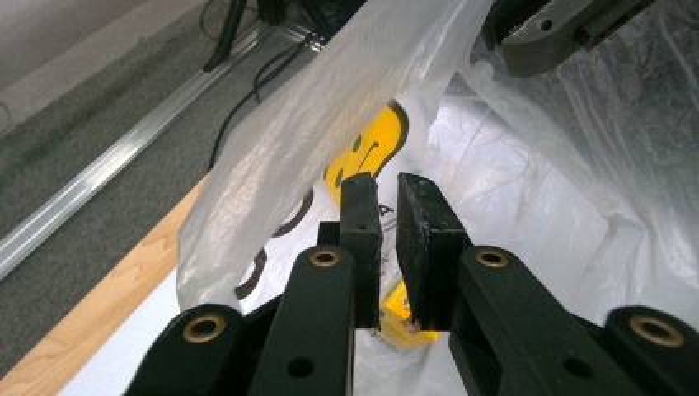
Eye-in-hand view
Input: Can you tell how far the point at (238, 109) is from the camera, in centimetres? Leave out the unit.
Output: 125.8
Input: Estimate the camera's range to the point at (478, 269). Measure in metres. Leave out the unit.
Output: 0.069
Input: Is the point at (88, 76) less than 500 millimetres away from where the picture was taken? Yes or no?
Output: no
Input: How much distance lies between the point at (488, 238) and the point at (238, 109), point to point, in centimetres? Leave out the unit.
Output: 109.1
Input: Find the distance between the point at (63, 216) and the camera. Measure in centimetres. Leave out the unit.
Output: 102.1
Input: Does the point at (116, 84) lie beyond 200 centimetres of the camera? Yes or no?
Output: no
